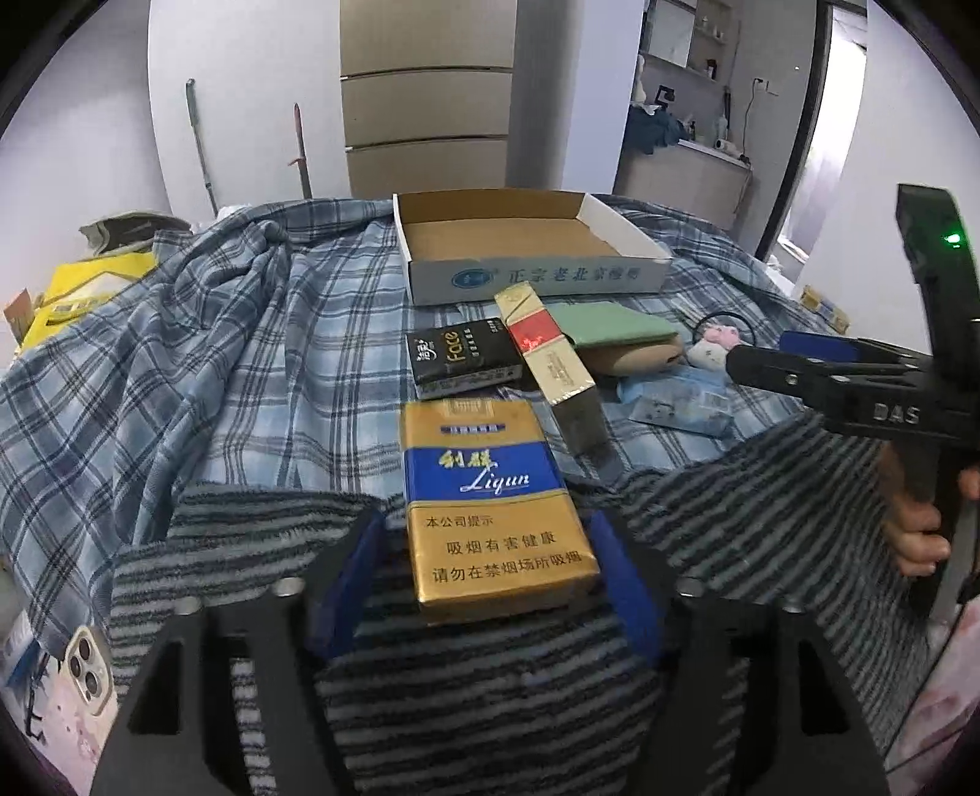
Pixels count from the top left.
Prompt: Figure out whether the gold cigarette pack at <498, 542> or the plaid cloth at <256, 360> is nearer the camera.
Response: the gold cigarette pack

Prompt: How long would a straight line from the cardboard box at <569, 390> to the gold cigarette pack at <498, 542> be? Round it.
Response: about 3 in

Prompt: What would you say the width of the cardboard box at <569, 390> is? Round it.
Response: about 1 in

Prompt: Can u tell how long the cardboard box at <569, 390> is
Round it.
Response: about 4 in

